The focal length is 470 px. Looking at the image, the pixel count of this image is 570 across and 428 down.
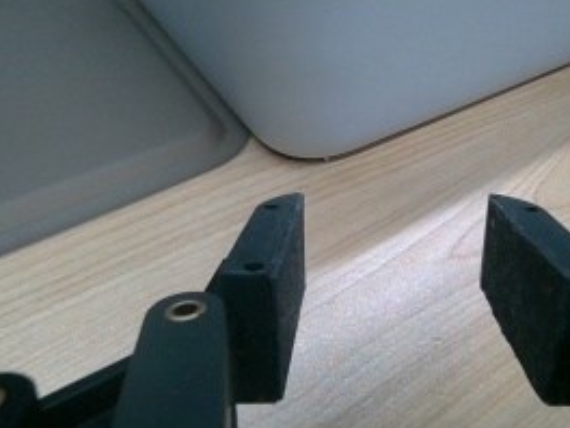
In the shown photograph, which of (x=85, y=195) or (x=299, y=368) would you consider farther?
(x=85, y=195)

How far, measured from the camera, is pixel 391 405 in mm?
127

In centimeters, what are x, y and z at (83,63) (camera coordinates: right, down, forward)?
(-10.0, -7.6, 24.9)

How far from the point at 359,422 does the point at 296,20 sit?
119 millimetres

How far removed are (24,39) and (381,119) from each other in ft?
0.653

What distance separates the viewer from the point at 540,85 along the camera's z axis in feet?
0.754

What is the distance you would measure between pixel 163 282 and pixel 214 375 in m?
0.104

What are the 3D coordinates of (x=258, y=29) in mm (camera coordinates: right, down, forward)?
(-8, -60, 155)

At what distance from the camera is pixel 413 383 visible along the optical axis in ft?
0.427

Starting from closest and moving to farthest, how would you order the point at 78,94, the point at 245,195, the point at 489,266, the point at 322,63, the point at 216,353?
the point at 216,353 → the point at 489,266 → the point at 322,63 → the point at 245,195 → the point at 78,94

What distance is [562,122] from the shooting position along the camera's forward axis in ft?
0.685

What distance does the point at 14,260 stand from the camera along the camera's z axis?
168 mm

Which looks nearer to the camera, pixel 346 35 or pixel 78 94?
pixel 346 35

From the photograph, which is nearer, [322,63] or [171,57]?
[322,63]

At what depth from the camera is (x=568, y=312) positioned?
66 mm

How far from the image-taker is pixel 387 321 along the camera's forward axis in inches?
5.68

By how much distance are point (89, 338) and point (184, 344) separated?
9.4cm

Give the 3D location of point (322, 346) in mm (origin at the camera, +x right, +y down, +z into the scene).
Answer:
(12, 39, 140)

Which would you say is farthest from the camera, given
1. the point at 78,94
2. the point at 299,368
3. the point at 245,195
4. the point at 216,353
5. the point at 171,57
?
the point at 171,57

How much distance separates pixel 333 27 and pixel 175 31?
11.6cm

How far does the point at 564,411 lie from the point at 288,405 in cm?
7.7

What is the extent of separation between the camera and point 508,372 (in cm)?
13.0

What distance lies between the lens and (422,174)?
18.8 cm
